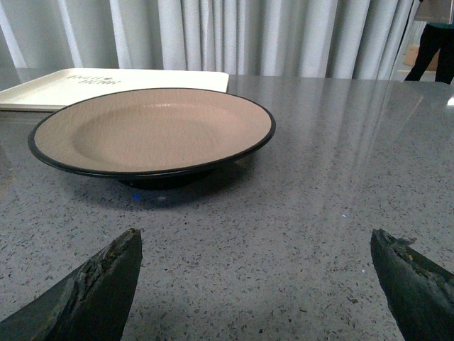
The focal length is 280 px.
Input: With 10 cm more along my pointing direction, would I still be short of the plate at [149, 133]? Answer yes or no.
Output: yes
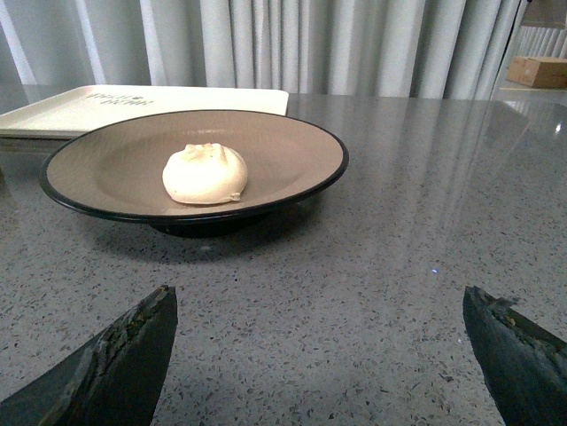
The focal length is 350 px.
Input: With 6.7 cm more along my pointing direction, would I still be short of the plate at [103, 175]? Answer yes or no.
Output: yes
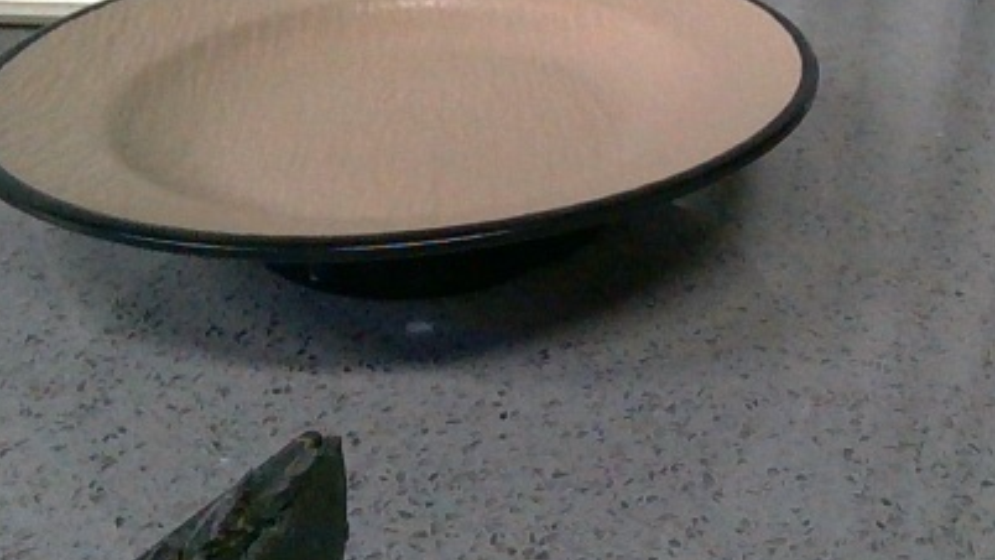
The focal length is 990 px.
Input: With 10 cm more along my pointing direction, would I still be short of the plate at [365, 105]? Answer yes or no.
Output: yes
